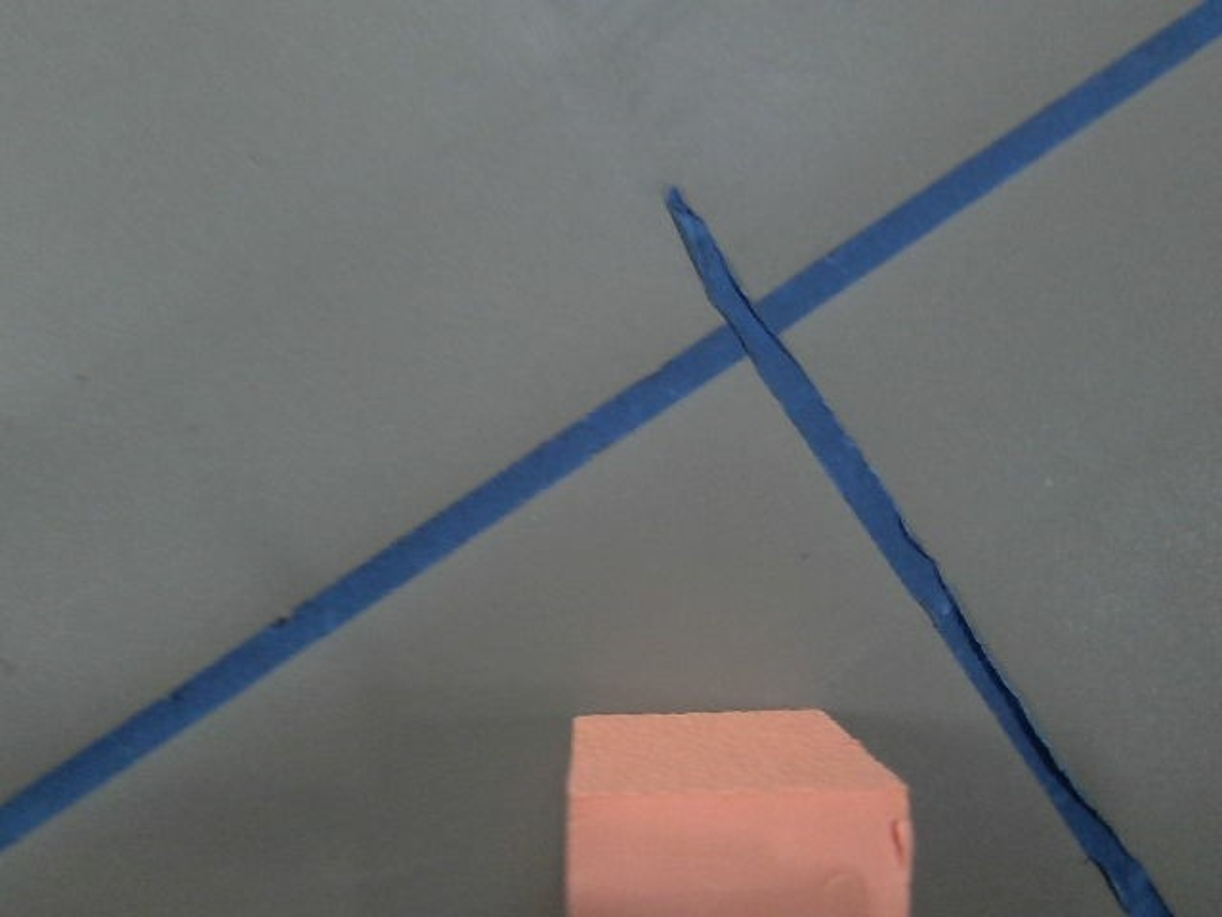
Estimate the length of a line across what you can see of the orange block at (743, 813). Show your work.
True span: about 5.9 cm
Edge pixels: (569, 813), (907, 813)
Span in the image = 907 - 569 = 338 px
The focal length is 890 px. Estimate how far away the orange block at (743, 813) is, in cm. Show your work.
Depth = focal length * true span / span in the image = 890 * 5.9 / 338 = 15.5 cm
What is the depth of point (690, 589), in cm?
21.3
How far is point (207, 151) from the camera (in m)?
0.219
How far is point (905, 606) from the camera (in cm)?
21.4
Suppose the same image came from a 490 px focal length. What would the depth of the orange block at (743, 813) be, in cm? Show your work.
Depth = focal length * true span / span in the image = 490 * 5.9 / 338 = 8.6 cm
